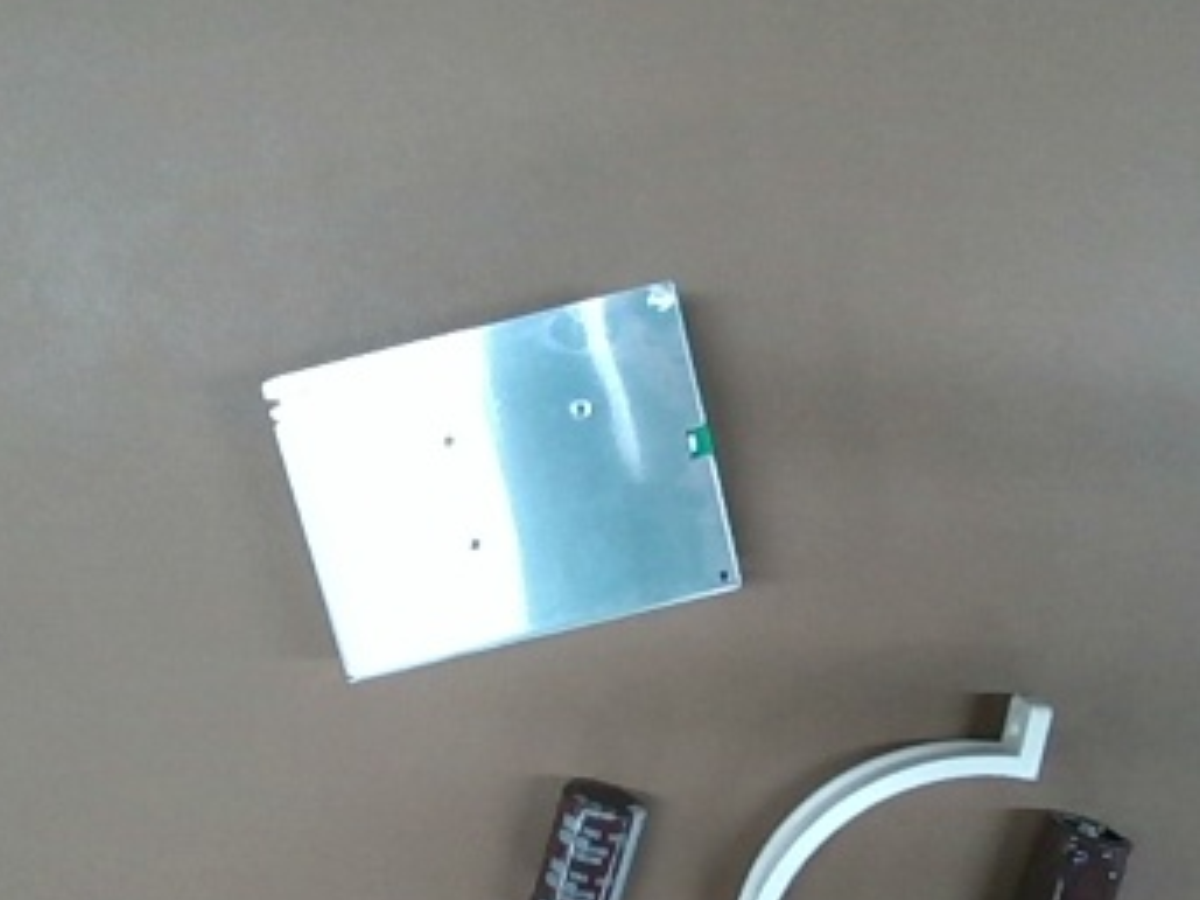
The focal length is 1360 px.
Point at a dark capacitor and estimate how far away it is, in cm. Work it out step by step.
Location: (589, 863)
Edges: (548, 847), (633, 870)
Size in pixels = sqrt((633 - 548)**2 + (870 - 847)**2) = 88 px
Actual size ~ 3.0 cm
Depth = focal length * actual size / size in pixels = 1360 * 3.0 / 88 = 46.4 cm
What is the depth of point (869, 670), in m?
0.478
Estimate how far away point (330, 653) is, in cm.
47.1
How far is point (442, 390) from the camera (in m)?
0.415
